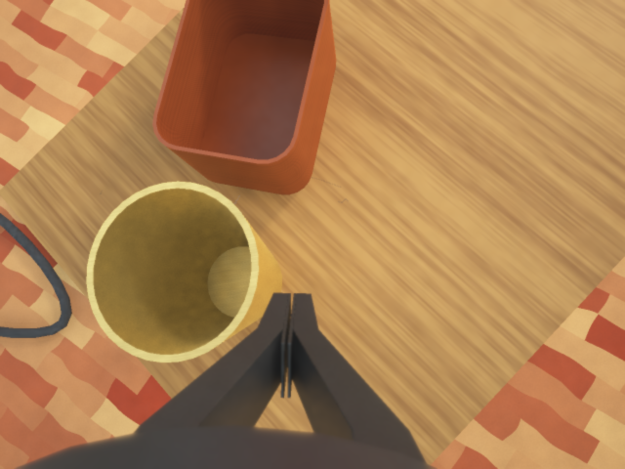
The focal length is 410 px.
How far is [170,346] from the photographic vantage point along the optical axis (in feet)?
0.592

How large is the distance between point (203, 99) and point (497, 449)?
28.7 centimetres

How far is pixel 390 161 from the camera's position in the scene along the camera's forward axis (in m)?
0.276

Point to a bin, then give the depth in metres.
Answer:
(249,91), 0.294 metres

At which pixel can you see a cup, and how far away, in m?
(178, 273), 0.239 m

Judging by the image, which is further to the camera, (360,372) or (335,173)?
(335,173)

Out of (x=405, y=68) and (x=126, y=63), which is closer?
(x=405, y=68)

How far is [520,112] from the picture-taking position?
271 millimetres

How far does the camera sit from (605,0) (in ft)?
0.905

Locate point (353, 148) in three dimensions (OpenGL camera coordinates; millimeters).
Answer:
(28, 59, -281)

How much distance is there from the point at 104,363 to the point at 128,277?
0.117 meters

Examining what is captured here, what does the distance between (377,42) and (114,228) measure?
217 mm

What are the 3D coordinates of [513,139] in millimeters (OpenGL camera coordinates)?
(130, 62, -268)

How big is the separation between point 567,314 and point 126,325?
243mm

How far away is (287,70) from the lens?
0.293m

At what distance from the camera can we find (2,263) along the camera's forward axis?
0.986 feet

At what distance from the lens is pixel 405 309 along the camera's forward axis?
0.259m

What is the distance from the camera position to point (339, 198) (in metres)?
0.276

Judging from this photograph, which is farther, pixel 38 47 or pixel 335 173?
pixel 38 47
